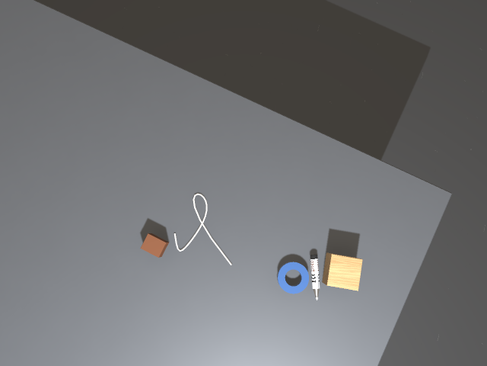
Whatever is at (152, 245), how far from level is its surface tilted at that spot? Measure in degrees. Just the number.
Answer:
0
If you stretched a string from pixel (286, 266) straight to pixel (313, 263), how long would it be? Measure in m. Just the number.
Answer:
0.05
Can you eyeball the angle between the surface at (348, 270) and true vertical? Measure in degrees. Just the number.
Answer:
90
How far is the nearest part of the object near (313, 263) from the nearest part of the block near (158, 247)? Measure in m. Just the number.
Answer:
0.28
